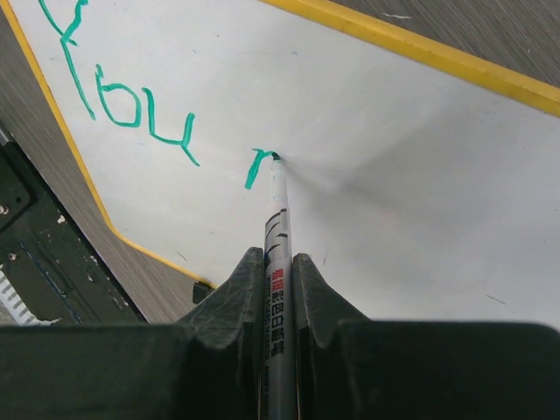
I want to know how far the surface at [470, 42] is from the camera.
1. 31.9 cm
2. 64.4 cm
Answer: 1
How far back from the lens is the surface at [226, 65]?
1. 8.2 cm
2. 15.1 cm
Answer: 2
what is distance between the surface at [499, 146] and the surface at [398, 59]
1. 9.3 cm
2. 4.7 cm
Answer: 2
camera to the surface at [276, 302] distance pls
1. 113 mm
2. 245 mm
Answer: 1
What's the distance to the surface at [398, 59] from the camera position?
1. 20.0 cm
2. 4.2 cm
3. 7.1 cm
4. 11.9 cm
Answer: 4
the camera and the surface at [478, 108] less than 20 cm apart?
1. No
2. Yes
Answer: 2
